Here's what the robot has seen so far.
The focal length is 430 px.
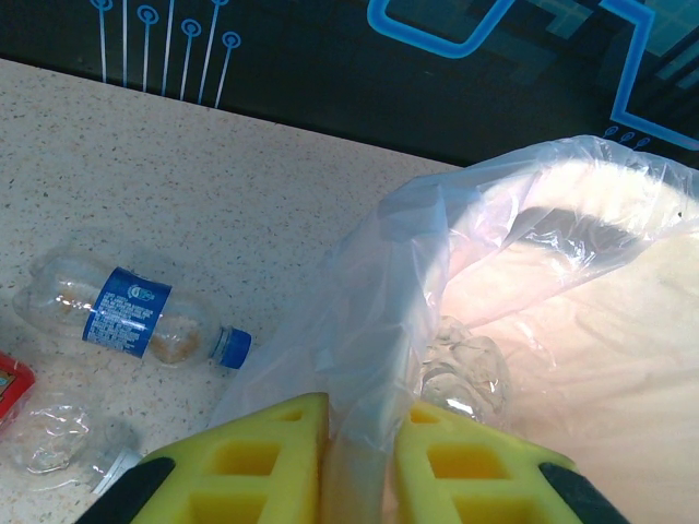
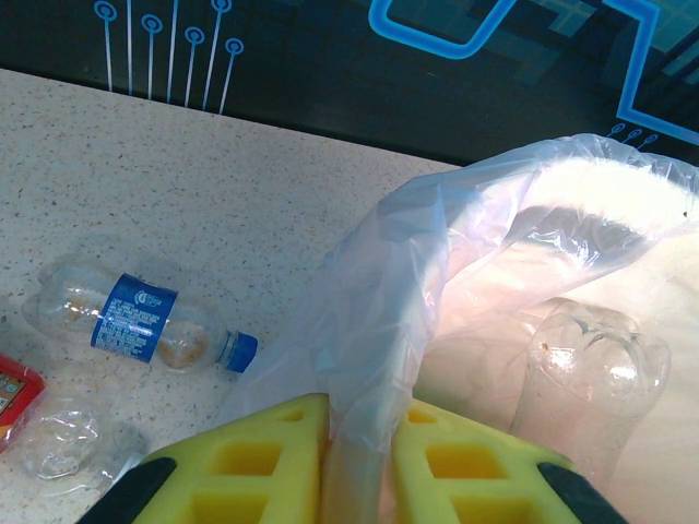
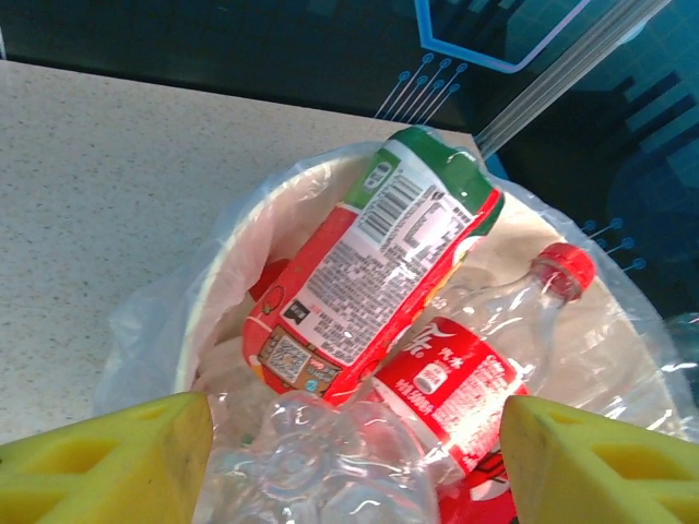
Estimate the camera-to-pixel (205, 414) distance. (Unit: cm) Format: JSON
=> {"answer_cm": 9.1}
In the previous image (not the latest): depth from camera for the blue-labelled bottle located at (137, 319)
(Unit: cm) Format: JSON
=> {"answer_cm": 29.3}
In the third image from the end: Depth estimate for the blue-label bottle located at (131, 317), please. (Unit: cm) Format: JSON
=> {"answer_cm": 29.1}
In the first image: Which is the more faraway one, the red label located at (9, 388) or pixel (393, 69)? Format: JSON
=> {"answer": "pixel (393, 69)"}
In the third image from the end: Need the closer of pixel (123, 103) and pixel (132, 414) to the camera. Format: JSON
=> {"answer": "pixel (132, 414)"}
